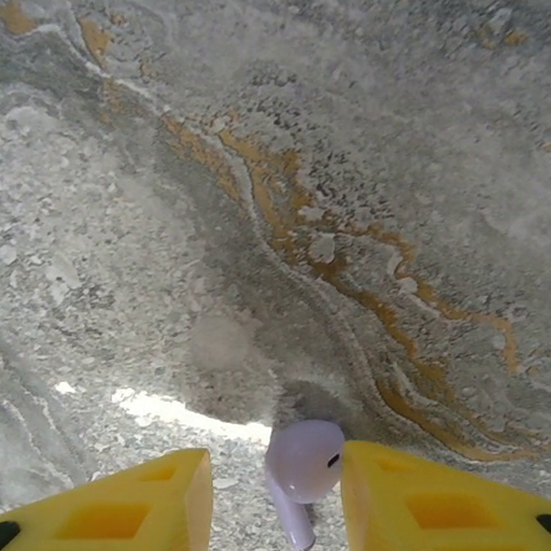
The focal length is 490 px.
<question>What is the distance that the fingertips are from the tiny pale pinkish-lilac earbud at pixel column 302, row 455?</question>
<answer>0.6 cm</answer>
